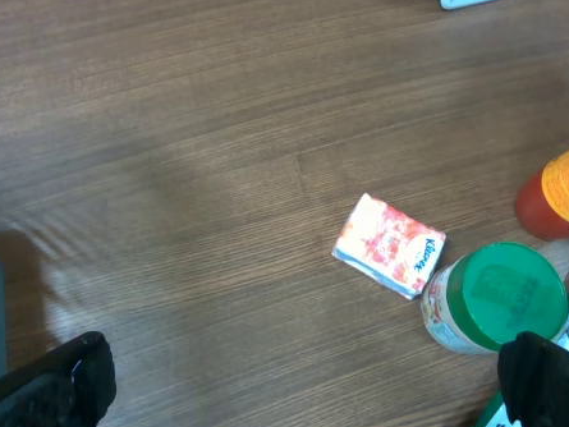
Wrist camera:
The small red-and-white tissue packet width (centimeters)?
7.4 cm
